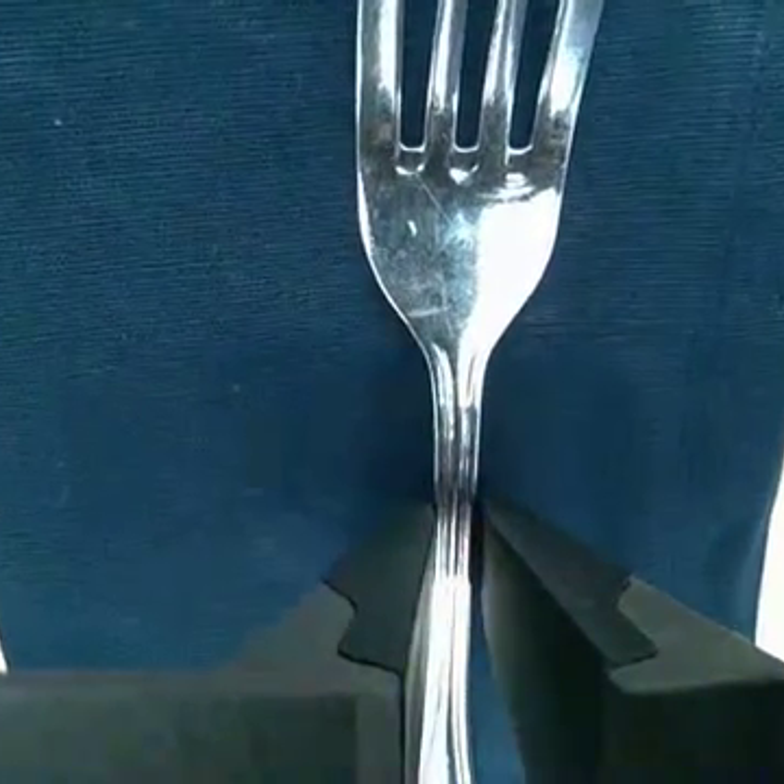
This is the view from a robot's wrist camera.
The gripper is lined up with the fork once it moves 0.2 cm to the left and 4.8 cm up.
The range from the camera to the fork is 9.1 cm.
